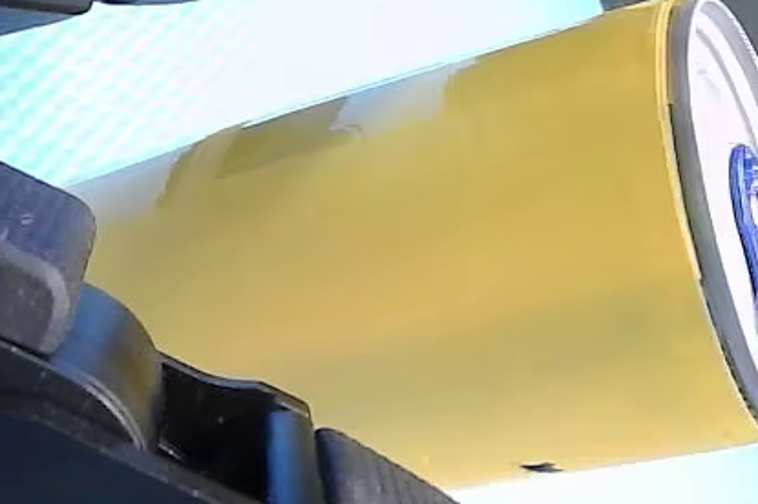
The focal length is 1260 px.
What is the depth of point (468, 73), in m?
0.150
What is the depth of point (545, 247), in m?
0.135
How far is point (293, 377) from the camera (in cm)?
14.6
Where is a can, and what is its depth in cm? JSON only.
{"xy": [453, 265], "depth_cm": 13.8}
